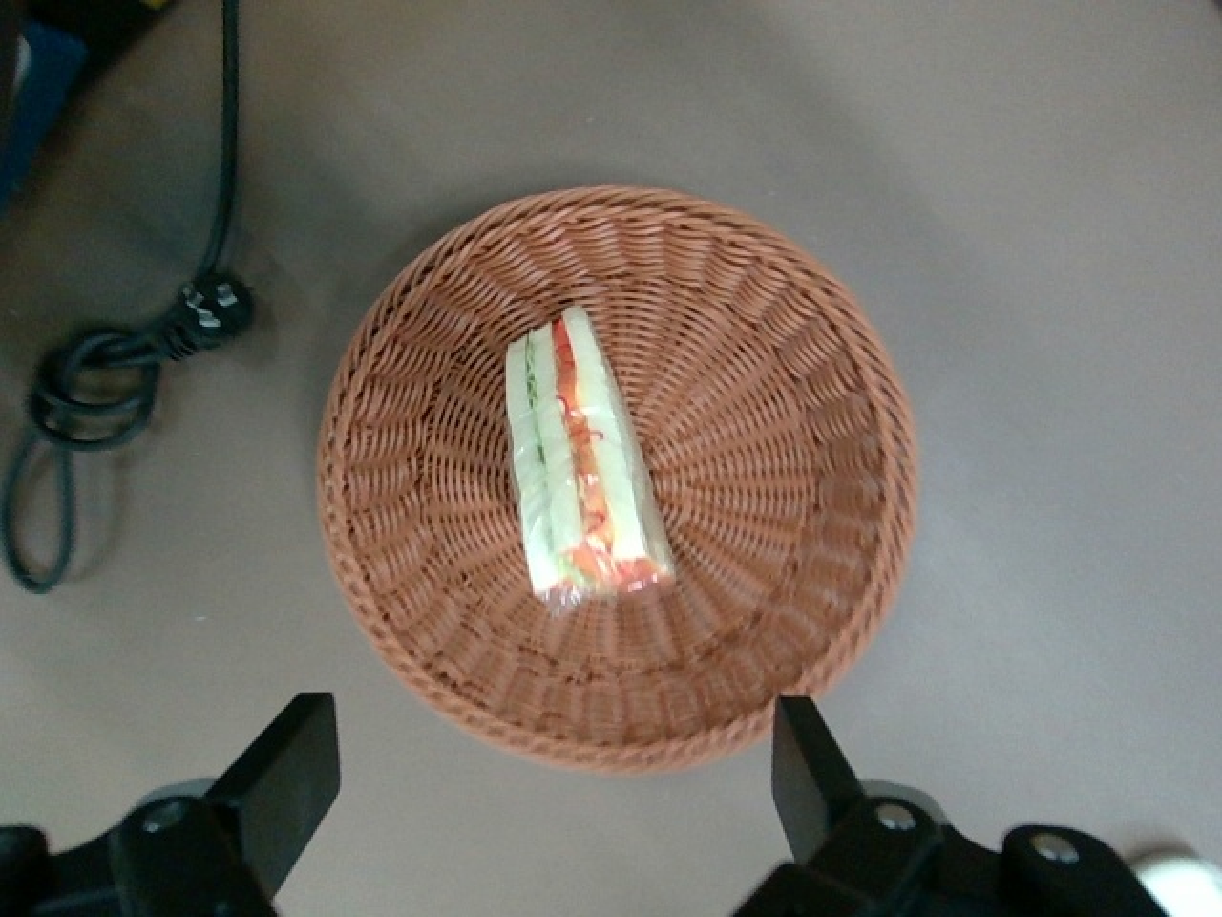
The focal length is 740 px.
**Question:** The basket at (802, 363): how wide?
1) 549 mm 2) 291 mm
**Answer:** 2) 291 mm

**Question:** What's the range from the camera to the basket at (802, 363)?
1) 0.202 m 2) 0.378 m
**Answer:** 2) 0.378 m

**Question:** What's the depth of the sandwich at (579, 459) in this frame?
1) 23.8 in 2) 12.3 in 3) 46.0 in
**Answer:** 2) 12.3 in

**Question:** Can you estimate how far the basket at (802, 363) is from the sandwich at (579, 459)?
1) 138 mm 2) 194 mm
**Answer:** 1) 138 mm

